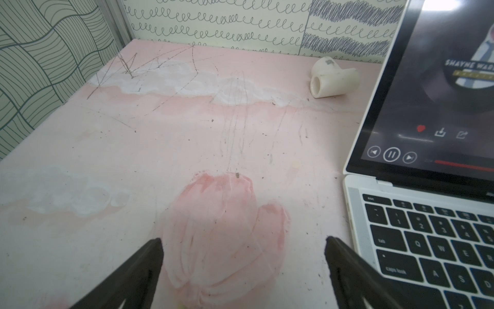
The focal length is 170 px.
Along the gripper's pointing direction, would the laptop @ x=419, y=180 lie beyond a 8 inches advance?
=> No
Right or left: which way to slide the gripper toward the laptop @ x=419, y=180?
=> Right
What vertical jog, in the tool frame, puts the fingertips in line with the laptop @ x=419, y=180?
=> Down by 0.8 inches
